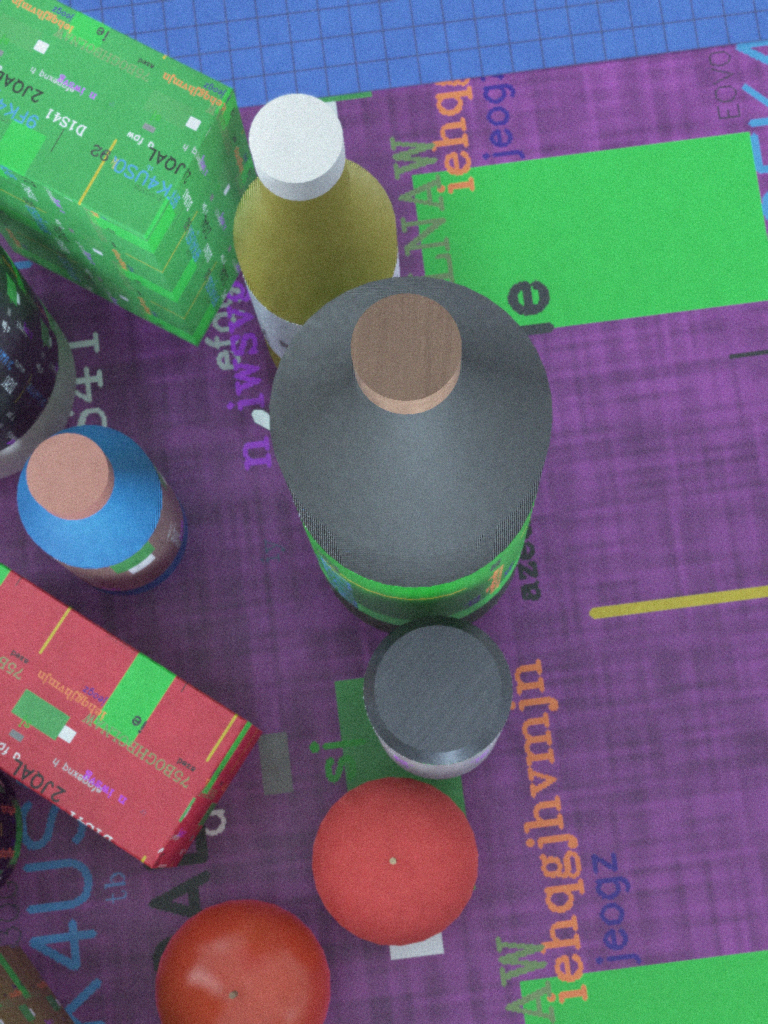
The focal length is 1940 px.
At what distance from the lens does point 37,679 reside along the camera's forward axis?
75.0 centimetres

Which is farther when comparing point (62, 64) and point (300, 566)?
point (300, 566)

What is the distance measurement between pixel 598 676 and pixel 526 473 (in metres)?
0.24

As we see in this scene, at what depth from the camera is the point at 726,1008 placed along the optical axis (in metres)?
0.79

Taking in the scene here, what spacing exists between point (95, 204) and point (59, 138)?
1.13 inches

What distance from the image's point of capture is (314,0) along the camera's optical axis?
1650 millimetres

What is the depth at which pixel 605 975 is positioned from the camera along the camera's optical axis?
2.608 feet

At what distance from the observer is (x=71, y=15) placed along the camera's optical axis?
2.342 feet

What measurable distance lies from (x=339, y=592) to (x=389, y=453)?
9.06 inches

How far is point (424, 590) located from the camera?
0.68 metres

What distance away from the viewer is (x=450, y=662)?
0.69m

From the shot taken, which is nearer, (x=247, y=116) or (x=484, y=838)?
(x=484, y=838)

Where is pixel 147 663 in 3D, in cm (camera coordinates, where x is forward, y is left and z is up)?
(75.0, 9.2, -5.9)

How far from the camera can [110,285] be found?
0.82m

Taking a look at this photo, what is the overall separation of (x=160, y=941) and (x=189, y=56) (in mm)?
1016

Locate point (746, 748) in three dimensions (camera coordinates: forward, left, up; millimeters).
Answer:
(809, -151, -99)

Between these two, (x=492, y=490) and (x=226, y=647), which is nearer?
(x=492, y=490)

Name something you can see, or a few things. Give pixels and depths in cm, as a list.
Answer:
- bottle [308, 219]: 65.1 cm
